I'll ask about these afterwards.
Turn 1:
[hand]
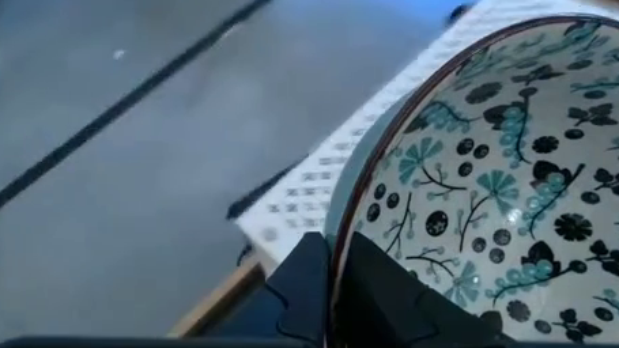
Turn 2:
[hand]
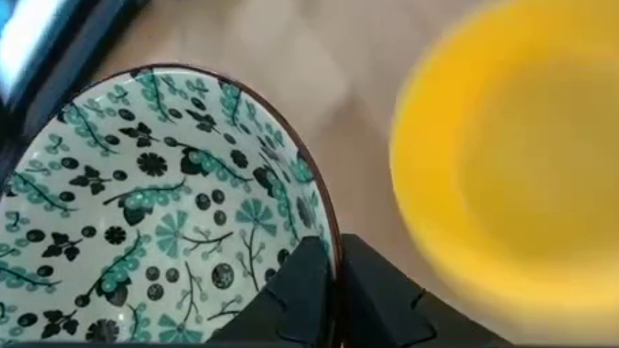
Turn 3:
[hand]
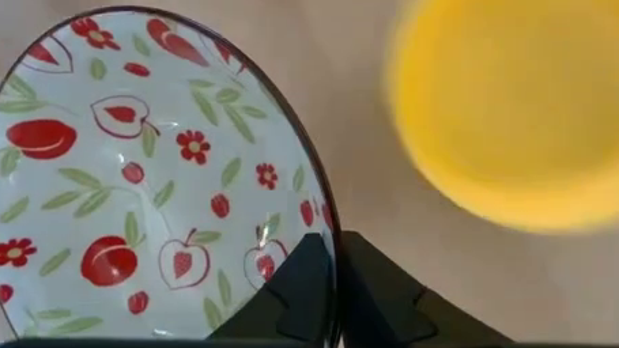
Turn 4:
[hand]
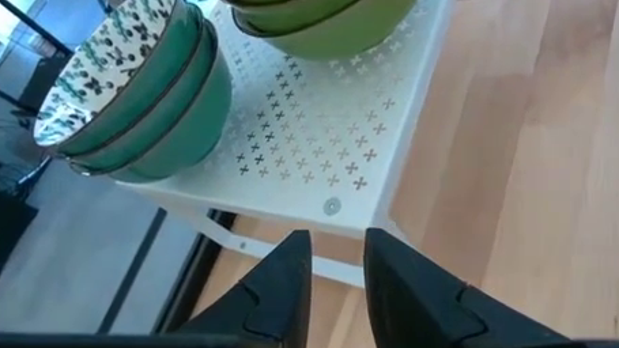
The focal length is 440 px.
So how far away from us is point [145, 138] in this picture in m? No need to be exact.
0.2 m
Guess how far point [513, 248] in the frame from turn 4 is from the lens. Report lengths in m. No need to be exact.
0.3 m
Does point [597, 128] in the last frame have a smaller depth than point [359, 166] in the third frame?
no
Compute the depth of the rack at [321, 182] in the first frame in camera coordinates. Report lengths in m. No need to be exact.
0.3 m
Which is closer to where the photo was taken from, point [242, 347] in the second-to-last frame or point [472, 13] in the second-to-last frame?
point [242, 347] in the second-to-last frame
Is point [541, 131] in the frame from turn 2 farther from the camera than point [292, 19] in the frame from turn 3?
no
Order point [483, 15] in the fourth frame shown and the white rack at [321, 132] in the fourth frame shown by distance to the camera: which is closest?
the white rack at [321, 132] in the fourth frame shown
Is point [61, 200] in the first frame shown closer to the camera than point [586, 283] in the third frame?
no
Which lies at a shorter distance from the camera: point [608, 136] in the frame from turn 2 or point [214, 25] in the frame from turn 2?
point [608, 136] in the frame from turn 2
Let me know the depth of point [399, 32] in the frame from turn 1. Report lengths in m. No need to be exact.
2.0 m
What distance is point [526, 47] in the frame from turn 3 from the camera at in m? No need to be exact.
0.2 m
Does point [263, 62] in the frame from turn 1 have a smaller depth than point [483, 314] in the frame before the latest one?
no
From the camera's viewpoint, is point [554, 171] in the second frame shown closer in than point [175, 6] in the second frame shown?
yes
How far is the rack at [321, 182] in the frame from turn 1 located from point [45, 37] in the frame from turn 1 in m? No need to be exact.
2.4 m
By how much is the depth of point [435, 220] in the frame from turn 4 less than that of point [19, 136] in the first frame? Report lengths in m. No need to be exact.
1.5 m
